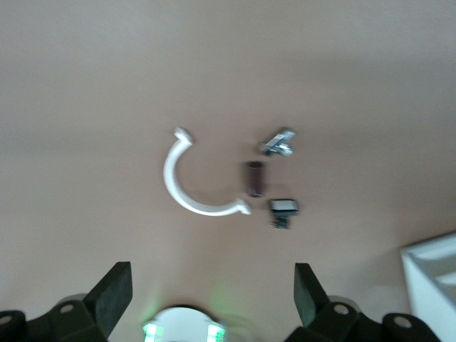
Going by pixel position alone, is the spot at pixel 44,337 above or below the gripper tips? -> The spot at pixel 44,337 appears below the gripper tips in the picture.
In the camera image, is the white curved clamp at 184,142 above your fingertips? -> Yes.
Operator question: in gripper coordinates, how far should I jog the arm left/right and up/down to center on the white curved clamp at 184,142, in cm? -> Aligning the claw with the white curved clamp at 184,142 in the tool frame takes 6.8 centimetres left and 8.8 centimetres up.
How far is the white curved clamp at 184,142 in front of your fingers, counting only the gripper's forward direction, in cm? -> Depth-wise, along the approach, the white curved clamp at 184,142 lies in front of the fingers by 31.2 centimetres.
